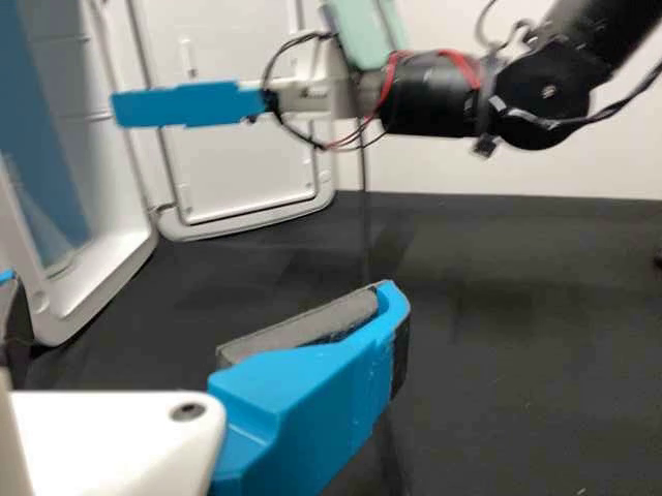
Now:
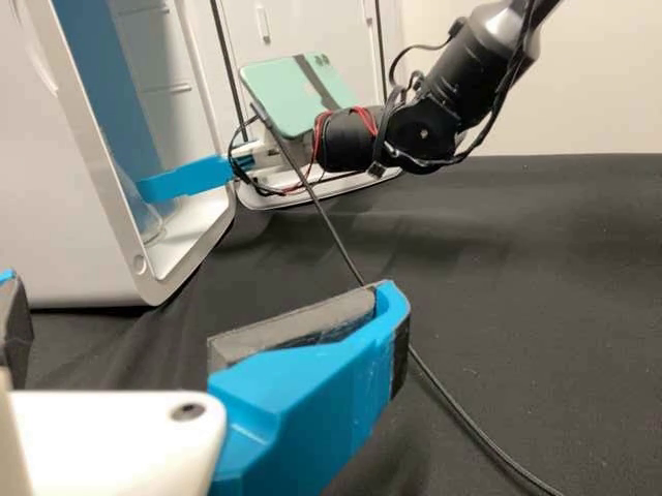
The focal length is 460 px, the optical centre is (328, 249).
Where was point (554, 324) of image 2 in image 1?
[456, 360]
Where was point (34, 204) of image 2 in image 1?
out of view
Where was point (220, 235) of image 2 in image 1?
[138, 267]
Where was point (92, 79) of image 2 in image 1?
[0, 103]
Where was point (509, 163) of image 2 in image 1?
[427, 202]
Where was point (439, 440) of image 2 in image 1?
[340, 483]
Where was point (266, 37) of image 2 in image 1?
[192, 70]
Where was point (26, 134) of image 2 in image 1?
out of view
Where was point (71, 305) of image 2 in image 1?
out of view
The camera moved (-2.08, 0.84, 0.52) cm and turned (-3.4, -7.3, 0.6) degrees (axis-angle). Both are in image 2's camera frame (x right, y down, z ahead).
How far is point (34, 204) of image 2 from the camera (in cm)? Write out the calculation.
Same point in image 1: out of view, so can't triangulate
Depth by eye ≈ 38.6 cm
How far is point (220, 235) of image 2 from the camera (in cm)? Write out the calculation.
Same point in image 1: (138, 267)
Lens distortion: small
Without the rotation = (138, 267) rotated by (3.4, 7.3, -0.6) degrees = (204, 241)
Shift in x = 204 − 220 = -16 px
Pixels from centre = 204 − 328 = -124 px
Depth = (focal length × move right − pixels from centre × move ahead) ÷ shift = (460 × (-2.08) − (-124) × 0.52) ÷ (-16) = (-956.8 − (-64.48)) ÷ (-16) = -892.32 ÷ (-16) = 55.8 cm
